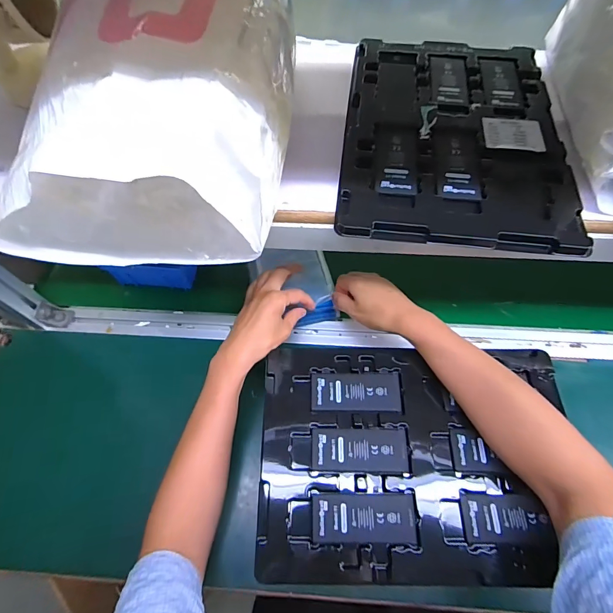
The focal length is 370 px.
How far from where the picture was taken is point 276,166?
322mm

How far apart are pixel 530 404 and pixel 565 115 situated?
32.5 cm

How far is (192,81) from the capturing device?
254 mm

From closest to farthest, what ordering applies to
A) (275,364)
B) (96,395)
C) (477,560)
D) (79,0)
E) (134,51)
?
(134,51), (79,0), (477,560), (275,364), (96,395)

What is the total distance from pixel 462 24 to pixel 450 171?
247.9cm

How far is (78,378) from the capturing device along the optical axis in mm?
648

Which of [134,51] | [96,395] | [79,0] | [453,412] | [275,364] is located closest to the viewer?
[134,51]

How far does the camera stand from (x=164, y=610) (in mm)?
310

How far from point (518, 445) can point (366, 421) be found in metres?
0.146

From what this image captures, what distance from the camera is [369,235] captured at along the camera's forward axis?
35.2 cm

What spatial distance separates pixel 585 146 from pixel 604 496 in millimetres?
323

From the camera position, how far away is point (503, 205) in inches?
13.96

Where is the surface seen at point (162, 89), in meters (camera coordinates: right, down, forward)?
(-0.098, -0.147, 0.252)

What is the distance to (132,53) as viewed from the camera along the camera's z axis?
0.262 metres

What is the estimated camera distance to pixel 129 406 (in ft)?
2.331

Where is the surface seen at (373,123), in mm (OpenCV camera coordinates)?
(74, -204, 415)

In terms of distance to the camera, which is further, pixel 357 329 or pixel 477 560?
pixel 357 329

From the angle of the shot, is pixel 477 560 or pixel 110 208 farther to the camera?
pixel 477 560

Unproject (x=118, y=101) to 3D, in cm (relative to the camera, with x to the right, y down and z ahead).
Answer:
(-12.4, -13.6, 24.5)

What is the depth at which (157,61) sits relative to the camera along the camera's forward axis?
0.852ft

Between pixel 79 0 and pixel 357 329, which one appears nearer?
pixel 79 0

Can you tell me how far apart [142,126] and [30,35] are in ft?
0.906

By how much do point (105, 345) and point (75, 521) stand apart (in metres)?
0.290
